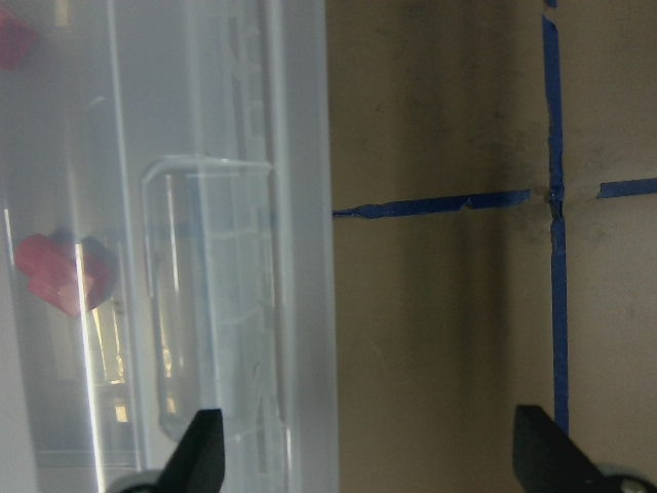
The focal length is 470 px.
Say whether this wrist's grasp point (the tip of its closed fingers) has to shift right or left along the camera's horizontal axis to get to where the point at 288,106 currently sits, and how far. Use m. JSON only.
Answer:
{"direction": "left", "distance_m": 0.041}

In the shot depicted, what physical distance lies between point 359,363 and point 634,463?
0.709 ft

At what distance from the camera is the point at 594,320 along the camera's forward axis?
0.33m

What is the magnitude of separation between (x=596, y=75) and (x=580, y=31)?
0.03 meters

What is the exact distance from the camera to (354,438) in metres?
0.34

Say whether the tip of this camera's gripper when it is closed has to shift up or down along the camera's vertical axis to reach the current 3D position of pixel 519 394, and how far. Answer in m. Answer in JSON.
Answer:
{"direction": "down", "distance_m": 0.048}

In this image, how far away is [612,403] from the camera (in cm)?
33.8

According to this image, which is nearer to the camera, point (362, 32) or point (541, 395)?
point (362, 32)

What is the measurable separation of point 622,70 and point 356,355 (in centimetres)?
26.0

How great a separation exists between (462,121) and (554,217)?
9.0 cm

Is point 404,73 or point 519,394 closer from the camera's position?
point 404,73

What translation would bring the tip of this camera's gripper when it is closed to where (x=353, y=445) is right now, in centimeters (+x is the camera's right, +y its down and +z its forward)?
(0.3, 8.6, 18.4)

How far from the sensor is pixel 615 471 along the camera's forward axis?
0.34m

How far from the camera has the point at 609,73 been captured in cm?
30.9

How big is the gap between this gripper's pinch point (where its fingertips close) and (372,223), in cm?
18.0

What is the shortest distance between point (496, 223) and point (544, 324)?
0.08 m

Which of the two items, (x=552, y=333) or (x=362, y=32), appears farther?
(x=552, y=333)

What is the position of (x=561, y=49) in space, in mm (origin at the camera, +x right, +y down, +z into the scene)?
(147, -126, 307)

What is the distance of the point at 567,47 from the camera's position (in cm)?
30.7

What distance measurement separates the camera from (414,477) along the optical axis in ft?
1.14

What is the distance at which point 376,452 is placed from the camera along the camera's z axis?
344 mm

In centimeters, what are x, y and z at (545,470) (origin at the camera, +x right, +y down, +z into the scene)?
(5.5, 6.0, 12.4)

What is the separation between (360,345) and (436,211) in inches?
4.23

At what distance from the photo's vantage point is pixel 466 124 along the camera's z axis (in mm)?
314

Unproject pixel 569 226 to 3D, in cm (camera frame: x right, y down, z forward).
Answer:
(15.9, -1.1, 32.2)
